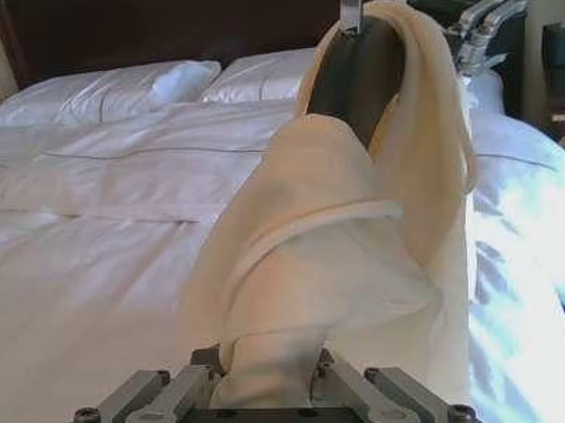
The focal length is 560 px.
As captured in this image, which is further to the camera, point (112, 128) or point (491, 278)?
point (112, 128)

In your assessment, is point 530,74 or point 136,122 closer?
point 136,122

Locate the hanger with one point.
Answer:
(349,75)

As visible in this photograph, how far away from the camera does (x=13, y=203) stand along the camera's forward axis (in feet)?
3.78

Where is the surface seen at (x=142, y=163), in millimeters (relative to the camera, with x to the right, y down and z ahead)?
(-283, -96, 1113)

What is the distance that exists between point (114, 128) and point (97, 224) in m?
0.38

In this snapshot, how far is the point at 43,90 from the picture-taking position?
77.88 inches

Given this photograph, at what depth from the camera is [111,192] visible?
1070 mm

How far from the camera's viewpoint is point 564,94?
1303 mm

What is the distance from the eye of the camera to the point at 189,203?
96.8 centimetres

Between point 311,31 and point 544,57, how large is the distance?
68.9 centimetres

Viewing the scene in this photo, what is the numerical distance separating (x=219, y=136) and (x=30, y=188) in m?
0.42

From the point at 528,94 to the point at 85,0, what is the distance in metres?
1.54

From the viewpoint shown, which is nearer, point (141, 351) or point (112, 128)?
point (141, 351)

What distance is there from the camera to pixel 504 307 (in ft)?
2.19

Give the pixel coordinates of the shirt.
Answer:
[337, 240]

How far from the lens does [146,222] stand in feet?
3.27

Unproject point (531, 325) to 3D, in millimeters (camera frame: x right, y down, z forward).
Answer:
(279, 130, 654)

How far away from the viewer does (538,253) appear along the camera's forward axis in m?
0.76
